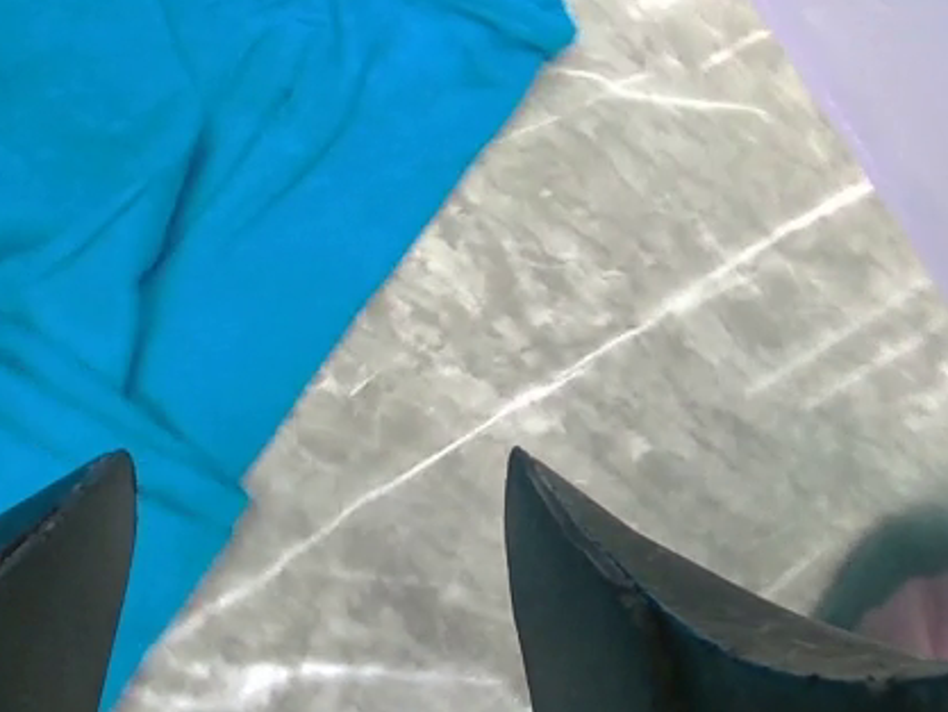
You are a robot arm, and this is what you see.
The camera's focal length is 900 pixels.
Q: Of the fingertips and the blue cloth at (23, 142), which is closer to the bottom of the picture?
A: the fingertips
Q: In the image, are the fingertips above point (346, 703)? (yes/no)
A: yes
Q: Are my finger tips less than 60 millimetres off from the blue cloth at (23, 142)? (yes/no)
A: no
